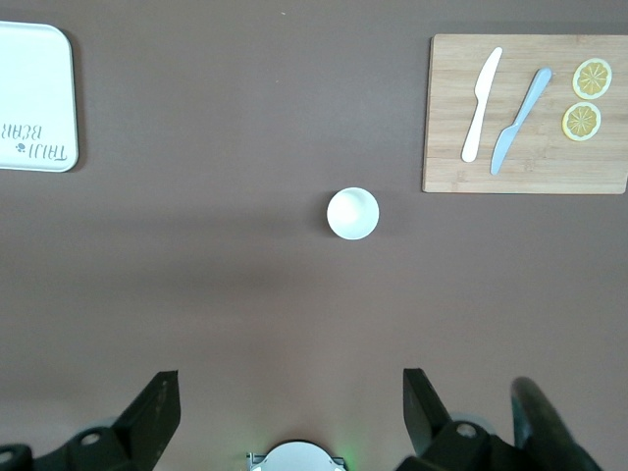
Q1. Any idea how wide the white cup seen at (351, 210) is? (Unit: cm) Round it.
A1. To grasp the white cup seen at (351, 210), the gripper must open about 8 centimeters.

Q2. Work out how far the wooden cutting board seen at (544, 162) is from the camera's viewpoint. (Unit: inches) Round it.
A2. Along the camera's viewing axis, the wooden cutting board seen at (544, 162) is 24 inches out.

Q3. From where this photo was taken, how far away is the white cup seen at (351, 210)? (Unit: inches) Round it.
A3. From the viewpoint of this photo, the white cup seen at (351, 210) is 24 inches away.

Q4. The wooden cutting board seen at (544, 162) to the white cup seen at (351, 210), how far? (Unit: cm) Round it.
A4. Taking depth into account, the wooden cutting board seen at (544, 162) and the white cup seen at (351, 210) are 32 centimeters apart.

